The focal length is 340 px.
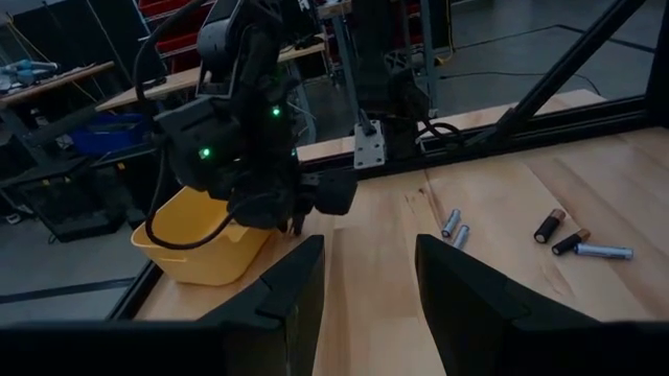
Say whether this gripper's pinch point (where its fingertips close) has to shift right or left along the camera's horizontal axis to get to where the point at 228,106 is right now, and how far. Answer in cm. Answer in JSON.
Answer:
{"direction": "left", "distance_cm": 10.7}

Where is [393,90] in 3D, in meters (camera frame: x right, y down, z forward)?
(0.077, -0.137, 0.460)

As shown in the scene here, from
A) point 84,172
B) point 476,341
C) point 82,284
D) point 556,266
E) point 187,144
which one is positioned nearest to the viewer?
point 476,341

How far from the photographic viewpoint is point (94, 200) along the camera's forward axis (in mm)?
2338

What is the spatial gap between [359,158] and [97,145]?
10.005ft

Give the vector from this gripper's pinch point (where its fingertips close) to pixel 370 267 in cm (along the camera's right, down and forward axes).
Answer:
(2.8, 6.8, 27.5)

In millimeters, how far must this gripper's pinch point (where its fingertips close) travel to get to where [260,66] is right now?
249

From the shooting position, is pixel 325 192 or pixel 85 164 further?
pixel 85 164

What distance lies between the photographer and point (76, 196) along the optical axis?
91.07 inches

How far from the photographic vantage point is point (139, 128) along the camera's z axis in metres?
2.90

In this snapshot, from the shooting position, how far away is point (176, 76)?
290.1 cm

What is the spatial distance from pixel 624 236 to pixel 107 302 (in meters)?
2.13

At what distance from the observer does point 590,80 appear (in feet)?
7.91

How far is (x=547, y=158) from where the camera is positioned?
18.79 inches

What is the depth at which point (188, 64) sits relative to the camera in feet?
10.76

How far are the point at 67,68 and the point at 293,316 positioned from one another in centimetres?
482.8

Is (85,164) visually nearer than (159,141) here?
No

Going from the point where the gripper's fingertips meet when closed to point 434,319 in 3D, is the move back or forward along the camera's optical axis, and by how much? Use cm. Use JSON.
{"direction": "back", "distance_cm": 2.1}

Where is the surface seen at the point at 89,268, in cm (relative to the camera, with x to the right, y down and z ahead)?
(-153.5, 48.3, 208.0)

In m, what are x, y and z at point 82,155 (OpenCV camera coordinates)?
(-1.948, -0.276, 2.564)

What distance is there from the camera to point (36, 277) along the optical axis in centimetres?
215.1

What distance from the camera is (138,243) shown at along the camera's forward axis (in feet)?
1.31

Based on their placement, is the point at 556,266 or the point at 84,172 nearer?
the point at 556,266

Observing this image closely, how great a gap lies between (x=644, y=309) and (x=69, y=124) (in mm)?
3729

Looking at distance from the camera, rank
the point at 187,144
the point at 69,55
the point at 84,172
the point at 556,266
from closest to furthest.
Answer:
the point at 187,144, the point at 556,266, the point at 84,172, the point at 69,55

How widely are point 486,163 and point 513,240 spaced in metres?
0.17

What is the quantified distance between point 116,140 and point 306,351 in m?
3.29
